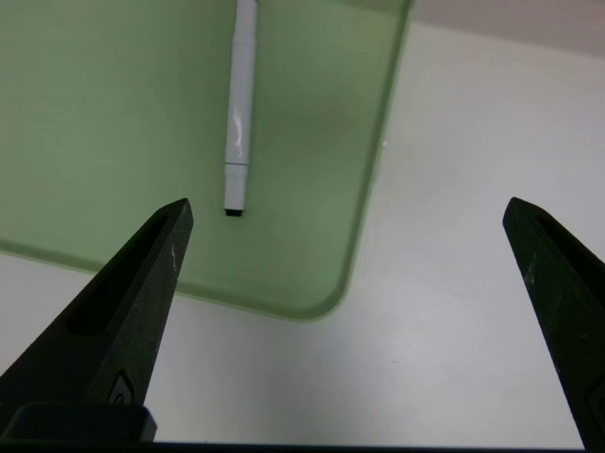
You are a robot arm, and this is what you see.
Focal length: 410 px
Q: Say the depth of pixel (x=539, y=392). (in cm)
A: 29.6 cm
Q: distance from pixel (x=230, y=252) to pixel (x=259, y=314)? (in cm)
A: 5.2 cm
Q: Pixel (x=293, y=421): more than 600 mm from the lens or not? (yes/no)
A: no
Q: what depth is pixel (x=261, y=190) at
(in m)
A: 0.301 m
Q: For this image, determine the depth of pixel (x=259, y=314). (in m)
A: 0.308 m
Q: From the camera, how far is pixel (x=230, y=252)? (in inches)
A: 12.1 in
